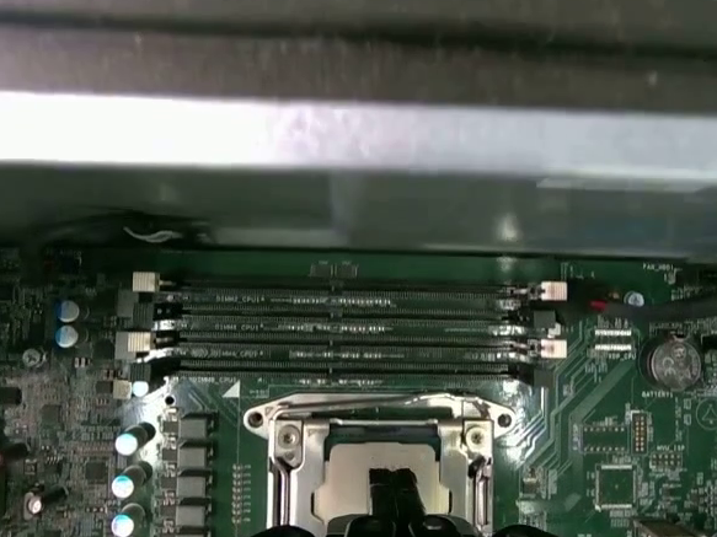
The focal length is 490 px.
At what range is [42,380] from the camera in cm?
17.9

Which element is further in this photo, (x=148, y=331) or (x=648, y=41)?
(x=148, y=331)

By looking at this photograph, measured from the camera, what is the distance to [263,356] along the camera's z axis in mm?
180

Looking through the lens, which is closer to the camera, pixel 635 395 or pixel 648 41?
pixel 648 41

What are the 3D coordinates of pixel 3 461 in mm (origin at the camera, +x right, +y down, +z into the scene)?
(-123, 67, 168)

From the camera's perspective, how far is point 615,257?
189 mm

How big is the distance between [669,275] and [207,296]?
0.181 m

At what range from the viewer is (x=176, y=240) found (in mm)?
176

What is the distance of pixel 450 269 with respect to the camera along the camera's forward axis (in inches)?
7.30

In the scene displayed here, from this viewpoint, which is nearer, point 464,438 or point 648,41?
point 648,41

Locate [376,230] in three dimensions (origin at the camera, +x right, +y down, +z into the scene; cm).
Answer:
(0.6, -1.2, 14.9)

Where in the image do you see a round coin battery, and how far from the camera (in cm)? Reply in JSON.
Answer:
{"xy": [673, 363], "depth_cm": 18.1}

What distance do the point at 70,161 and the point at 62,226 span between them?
12.5 centimetres

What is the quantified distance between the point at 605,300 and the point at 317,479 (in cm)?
12.0

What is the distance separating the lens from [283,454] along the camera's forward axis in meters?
0.174

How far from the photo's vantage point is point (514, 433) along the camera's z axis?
18.3cm

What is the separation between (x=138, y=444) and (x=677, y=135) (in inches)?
7.24

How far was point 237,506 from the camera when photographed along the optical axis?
17.7 centimetres
